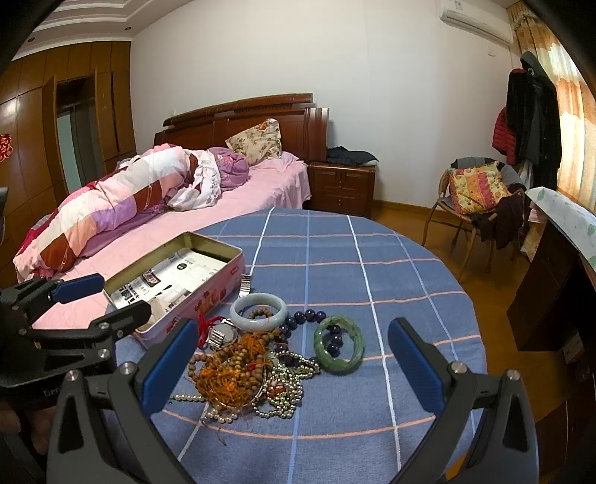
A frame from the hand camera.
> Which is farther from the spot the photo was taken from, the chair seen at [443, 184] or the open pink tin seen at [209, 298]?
That would be the chair.
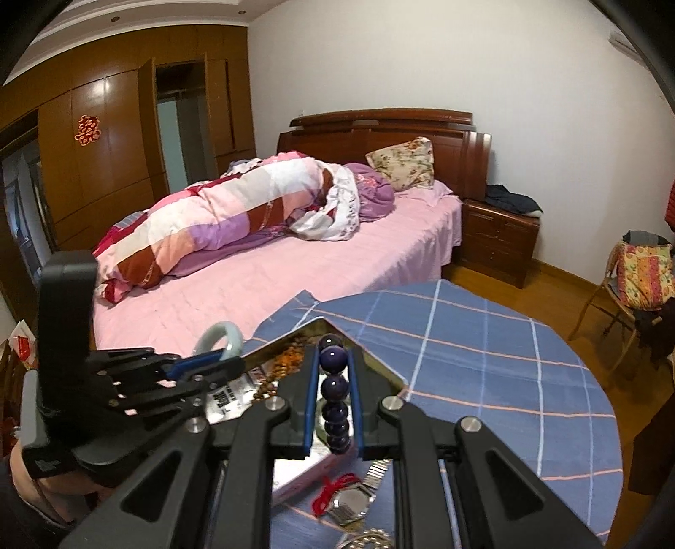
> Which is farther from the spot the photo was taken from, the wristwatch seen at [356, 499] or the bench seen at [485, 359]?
That would be the bench.
